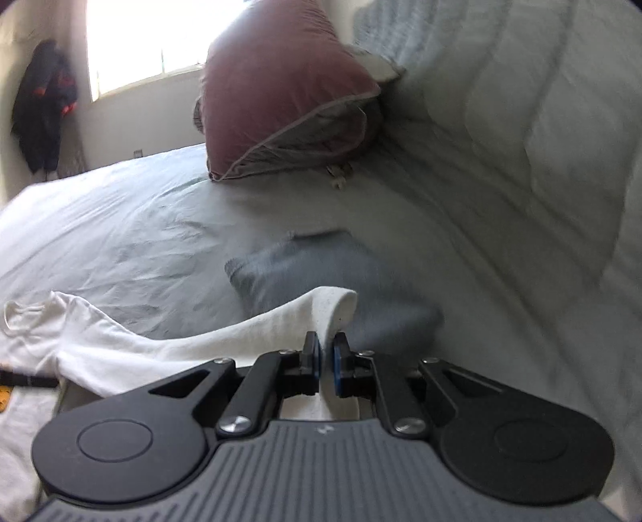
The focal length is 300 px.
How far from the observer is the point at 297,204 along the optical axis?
536 millimetres

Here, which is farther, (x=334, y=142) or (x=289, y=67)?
(x=334, y=142)

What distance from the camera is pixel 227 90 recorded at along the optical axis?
0.527 metres

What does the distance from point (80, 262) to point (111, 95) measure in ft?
7.739

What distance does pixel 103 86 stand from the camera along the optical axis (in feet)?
5.658

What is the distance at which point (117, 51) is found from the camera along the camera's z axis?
1.599m

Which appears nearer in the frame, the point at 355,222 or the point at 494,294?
the point at 494,294

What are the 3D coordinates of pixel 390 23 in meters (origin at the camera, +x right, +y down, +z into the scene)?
(0.216, -0.778, 0.704)

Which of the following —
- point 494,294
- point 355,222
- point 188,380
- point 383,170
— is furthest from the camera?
point 383,170

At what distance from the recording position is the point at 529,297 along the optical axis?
0.859 feet

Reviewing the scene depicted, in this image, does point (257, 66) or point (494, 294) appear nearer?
point (494, 294)

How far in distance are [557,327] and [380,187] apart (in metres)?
0.415

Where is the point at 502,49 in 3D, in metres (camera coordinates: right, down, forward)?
(0.247, -0.299, 0.272)

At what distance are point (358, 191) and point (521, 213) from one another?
318 mm

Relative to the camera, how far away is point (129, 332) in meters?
0.291

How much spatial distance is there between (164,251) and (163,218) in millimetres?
157

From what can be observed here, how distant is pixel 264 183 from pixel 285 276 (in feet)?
1.455

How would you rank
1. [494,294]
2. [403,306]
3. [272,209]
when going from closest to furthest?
[403,306] < [494,294] < [272,209]

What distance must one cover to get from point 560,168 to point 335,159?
1.869ft

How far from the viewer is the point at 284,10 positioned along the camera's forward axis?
19.46 inches

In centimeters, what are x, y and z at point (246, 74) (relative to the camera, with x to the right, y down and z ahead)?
(-15.5, -38.6, 49.5)

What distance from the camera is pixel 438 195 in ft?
1.551

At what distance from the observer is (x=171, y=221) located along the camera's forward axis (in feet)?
1.772
